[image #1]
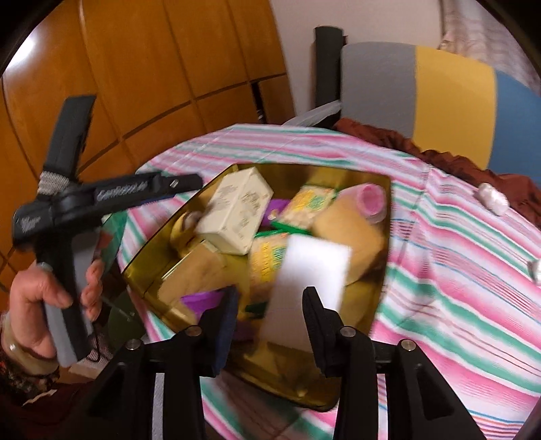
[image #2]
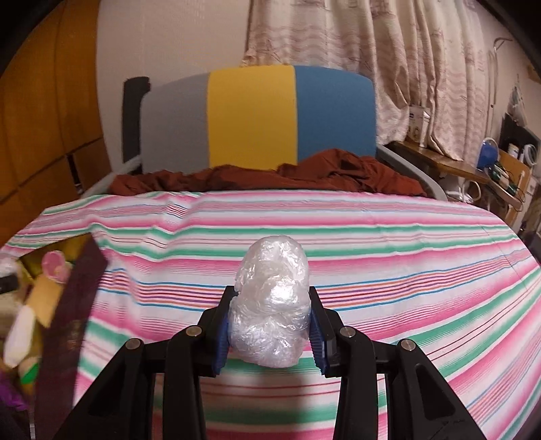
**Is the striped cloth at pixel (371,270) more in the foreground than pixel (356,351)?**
No

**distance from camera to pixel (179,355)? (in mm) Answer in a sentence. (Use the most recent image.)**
Pixel (179,355) appears at a camera distance of 60 mm.

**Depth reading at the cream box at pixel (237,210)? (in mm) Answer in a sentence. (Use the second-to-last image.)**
Measured from the camera, the cream box at pixel (237,210) is 232 mm away.

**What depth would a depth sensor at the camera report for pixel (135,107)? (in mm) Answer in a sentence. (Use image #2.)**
Pixel (135,107) appears at a camera distance of 782 mm.

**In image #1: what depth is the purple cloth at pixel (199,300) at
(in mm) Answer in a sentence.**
The camera is separated from the purple cloth at pixel (199,300) by 176 mm.

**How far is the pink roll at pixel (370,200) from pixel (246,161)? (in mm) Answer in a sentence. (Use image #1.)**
Taking depth into account, the pink roll at pixel (370,200) and pixel (246,161) are 351 mm apart.

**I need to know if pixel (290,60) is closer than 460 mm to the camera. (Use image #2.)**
No

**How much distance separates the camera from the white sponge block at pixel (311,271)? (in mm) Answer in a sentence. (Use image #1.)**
Along the camera's viewing axis, the white sponge block at pixel (311,271) is 167 mm out.

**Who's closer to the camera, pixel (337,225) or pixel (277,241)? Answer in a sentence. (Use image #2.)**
Weighing pixel (337,225) against pixel (277,241) for camera distance, the nearer is pixel (277,241).

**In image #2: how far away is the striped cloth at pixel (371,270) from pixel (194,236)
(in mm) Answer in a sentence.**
In the real scene, pixel (194,236) and the striped cloth at pixel (371,270) are separated by 236 mm, point to point.

